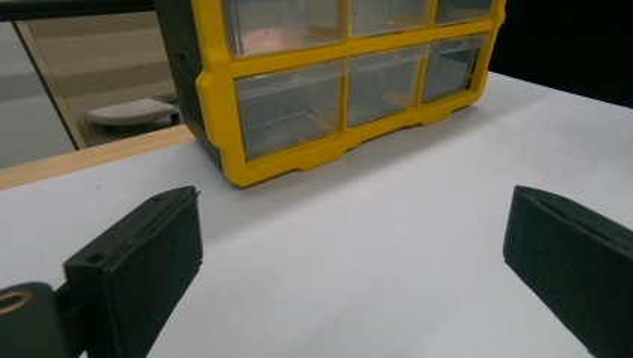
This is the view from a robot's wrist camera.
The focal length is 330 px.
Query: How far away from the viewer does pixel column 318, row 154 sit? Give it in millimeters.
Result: 339 mm
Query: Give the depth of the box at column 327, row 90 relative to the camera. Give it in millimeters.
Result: 323 mm
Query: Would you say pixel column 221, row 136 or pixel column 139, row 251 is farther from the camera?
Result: Pixel column 221, row 136
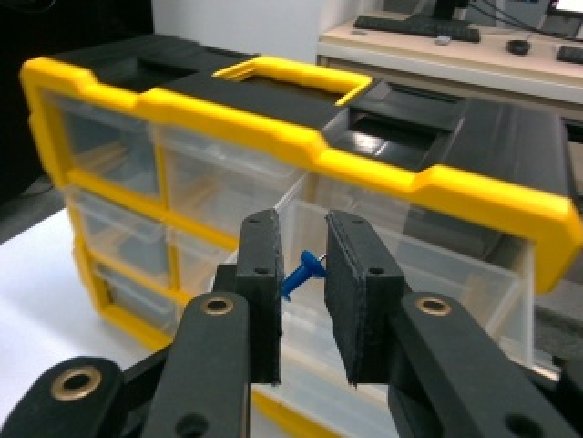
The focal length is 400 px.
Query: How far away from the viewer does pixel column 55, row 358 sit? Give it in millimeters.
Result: 436 mm
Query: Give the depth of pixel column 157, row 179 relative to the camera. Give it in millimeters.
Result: 311 mm
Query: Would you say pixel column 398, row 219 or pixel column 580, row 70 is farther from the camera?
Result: Pixel column 580, row 70
